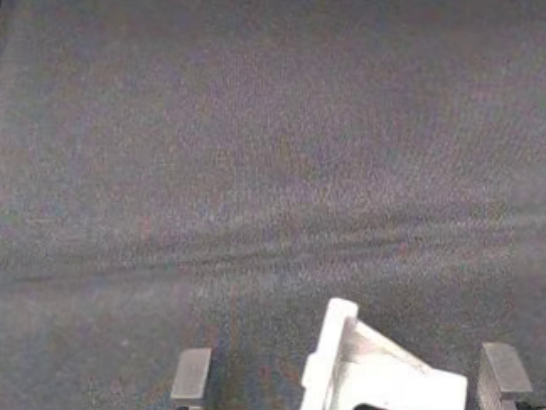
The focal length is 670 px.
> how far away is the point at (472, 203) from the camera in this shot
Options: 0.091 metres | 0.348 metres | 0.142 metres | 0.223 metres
0.223 metres
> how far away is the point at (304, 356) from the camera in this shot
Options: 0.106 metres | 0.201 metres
0.201 metres
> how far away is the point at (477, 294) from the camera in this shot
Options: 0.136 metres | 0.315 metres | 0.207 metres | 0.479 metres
0.207 metres
